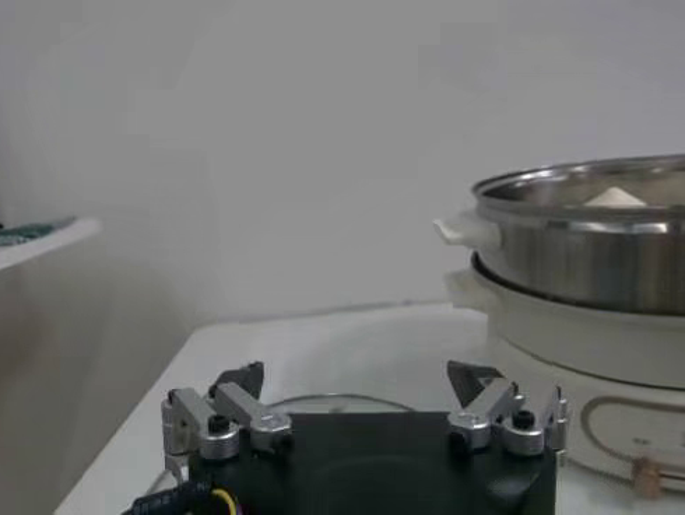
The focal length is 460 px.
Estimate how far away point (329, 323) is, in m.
0.721
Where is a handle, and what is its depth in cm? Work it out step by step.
Pixel: (463, 230)
Opposite edges: (436, 230), (499, 230)
Apparent size = 499 - 436 = 63 px
Physical size ~ 5.4 cm
Depth = focal length * physical size / apparent size = 460 * 5.4 / 63 = 39.4 cm
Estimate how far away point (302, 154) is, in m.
0.706
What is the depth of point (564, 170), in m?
0.522
